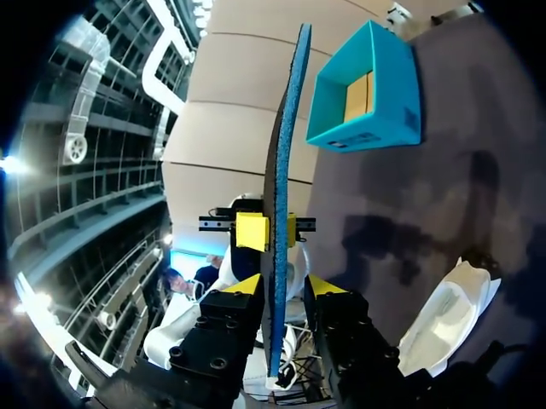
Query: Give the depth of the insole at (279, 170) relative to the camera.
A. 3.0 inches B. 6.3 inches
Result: A
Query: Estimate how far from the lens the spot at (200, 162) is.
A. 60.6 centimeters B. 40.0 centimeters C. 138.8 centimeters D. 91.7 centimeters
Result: C
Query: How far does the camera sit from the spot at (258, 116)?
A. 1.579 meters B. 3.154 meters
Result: A
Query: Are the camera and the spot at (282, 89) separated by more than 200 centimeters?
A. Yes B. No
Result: B
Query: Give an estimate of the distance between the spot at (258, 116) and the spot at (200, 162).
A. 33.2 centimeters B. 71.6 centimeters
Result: B
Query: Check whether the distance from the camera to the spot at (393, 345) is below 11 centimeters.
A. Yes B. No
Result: B
